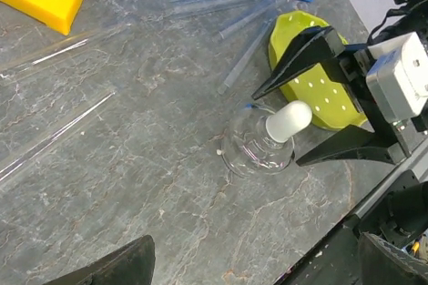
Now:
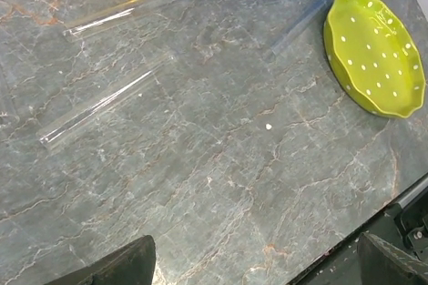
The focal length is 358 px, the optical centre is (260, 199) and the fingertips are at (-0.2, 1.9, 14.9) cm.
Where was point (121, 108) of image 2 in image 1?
[63, 149]
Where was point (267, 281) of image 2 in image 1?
out of view
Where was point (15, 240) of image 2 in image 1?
out of view
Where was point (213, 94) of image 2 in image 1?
[160, 125]
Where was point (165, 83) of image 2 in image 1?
[108, 118]
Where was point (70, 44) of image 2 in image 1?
[3, 87]
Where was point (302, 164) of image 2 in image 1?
[256, 186]
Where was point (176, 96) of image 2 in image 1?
[121, 130]
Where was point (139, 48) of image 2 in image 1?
[79, 86]
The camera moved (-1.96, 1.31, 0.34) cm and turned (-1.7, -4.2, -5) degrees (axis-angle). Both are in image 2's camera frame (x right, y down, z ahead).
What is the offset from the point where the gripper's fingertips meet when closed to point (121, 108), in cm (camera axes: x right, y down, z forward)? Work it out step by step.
In image 1: (63, 149)
Lens distortion: small
Corrected for the turn = (63, 149) rotated by (1.7, 4.2, 5) degrees = (100, 125)
Parallax in x = 100 − 121 = -21 px
Pixels from centre = 100 − 260 = -160 px
Depth = (focal length × move right − pixels from centre × move ahead) ÷ parallax = (358 × (-1.96) − (-160) × 0.34) ÷ (-21) = (-701.68 − (-54.4)) ÷ (-21) = -647.28 ÷ (-21) = 30.8 cm
Right of the camera = (x − centre x) × depth ÷ focal length = (121 − 260) × 30.8 ÷ 358 = -12.0 cm
Down from the camera = (y − centre y) × depth ÷ focal length = (108 − 199) × 30.8 ÷ 358 = -7.8 cm
From the fingertips = (right, down, depth) − fingertips = (-12.0, -7.8, 30.8) − (-0.2, 1.9, 14.9) = (-11.8, -9.7, 15.9) cm
Would the fingertips close on that exact spot? no
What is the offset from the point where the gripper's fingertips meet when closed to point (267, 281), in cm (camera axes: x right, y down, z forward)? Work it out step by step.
In image 1: out of view, so can't triangulate
Estimated depth ≈ 34.1 cm
Right of the camera = (x − centre x) × depth ÷ focal length = (267 − 260) × 34.1 ÷ 358 = 0.7 cm
Down from the camera = (y − centre y) × depth ÷ focal length = (281 − 199) × 34.1 ÷ 358 = 7.8 cm
From the fingertips = (right, down, depth) − fingertips = (0.7, 7.8, 34.1) − (-0.2, 1.9, 14.9) = (0.9, 5.9, 19.2) cm
Would the fingertips close on that exact spot? no
